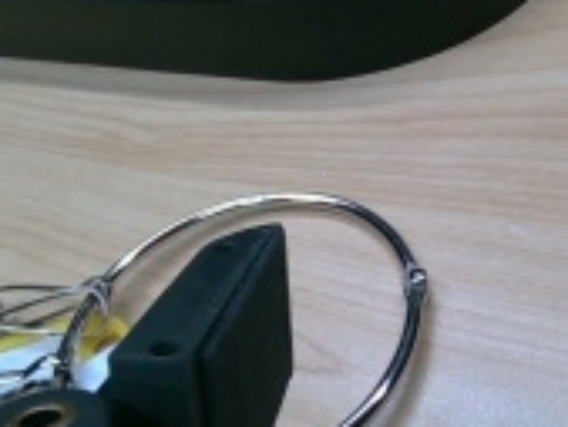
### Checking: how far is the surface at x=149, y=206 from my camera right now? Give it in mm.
224 mm

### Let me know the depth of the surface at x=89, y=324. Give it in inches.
7 in

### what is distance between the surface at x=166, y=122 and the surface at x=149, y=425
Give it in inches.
7 in

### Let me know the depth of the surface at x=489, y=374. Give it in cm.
14 cm

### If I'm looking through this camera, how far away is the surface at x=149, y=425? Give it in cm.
7 cm

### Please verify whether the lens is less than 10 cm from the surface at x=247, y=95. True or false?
false

